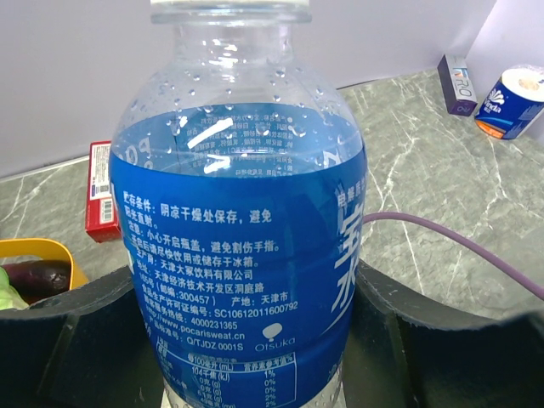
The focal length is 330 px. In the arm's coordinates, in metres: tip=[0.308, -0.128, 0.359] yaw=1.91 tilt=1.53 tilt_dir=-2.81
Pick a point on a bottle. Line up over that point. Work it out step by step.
Bottle: pixel (239, 159)
Where the gripper would land: (257, 245)
Gap right in the picture ≈ -0.003 m
Gap up in the picture ≈ -0.031 m, ignoring height (the point only appears above the landing spot because of the viewpoint)
Picture right, in the arm's axes = (cos(yaw), sin(yaw)) = (cos(1.91), sin(1.91)) = (-0.333, 0.943)
Picture up, in the arm's axes = (-sin(yaw), cos(yaw)) = (-0.943, -0.333)
Move = gap right × picture right + gap up × picture up = -0.003 × (-0.333, 0.943) + (-0.031) × (-0.943, -0.333) = (0.030, 0.007) m
Goal = tip + move = (0.308, -0.128) + (0.030, 0.007) = (0.338, -0.121) m
Distance to move = √(0.030² + 0.007²) = 0.031 m
Lined up before the move (within 0.02 m)? 0.031 ≥ 0.02, so no
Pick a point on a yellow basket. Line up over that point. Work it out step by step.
Yellow basket: pixel (48, 250)
Where the gripper would land: (257, 245)
Gap right in the picture ≈ -0.263 m
Gap up in the picture ≈ 0.126 m
Picture right, in the arm's axes = (cos(yaw), sin(yaw)) = (cos(1.91), sin(1.91)) = (-0.333, 0.943)
Picture up, in the arm's axes = (-sin(yaw), cos(yaw)) = (-0.943, -0.333)
Move = gap right × picture right + gap up × picture up = -0.263 × (-0.333, 0.943) + 0.126 × (-0.943, -0.333) = (-0.031, -0.290) m
Goal = tip + move = (0.308, -0.128) + (-0.031, -0.290) = (0.277, -0.418) m
Distance to move = √((-0.031)² + (-0.290)²) = 0.292 m
Lined up before the move (within 0.02 m)? 0.292 ≥ 0.02, so no
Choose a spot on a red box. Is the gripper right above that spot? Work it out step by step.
Red box: pixel (100, 218)
Where the gripper would land: (257, 245)
Gap right in the picture ≈ -0.246 m
Gap up in the picture ≈ 0.214 m
Picture right, in the arm's axes = (cos(yaw), sin(yaw)) = (cos(1.91), sin(1.91)) = (-0.333, 0.943)
Picture up, in the arm's axes = (-sin(yaw), cos(yaw)) = (-0.943, -0.333)
Move = gap right × picture right + gap up × picture up = -0.246 × (-0.333, 0.943) + 0.214 × (-0.943, -0.333) = (-0.120, -0.303) m
Goal = tip + move = (0.308, -0.128) + (-0.120, -0.303) = (0.188, -0.431) m
Distance to move = √((-0.120)² + (-0.303)²) = 0.326 m
Lined up (within 0.02 m)? 0.326 ≥ 0.02, so no
